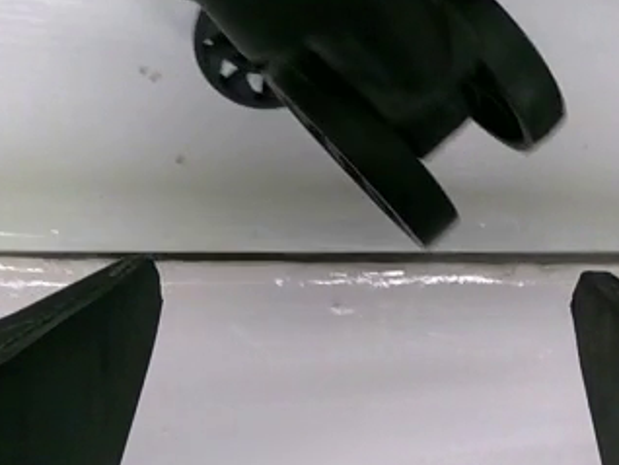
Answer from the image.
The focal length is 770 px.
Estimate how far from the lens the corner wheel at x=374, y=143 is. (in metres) Approximately 0.16 metres.
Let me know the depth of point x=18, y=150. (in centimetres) Approximately 32 centimetres.
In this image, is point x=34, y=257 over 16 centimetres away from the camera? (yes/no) Yes.
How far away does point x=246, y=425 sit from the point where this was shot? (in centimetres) Approximately 40 centimetres.
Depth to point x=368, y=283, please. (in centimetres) Approximately 38 centimetres.
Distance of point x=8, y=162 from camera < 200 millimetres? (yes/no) No.
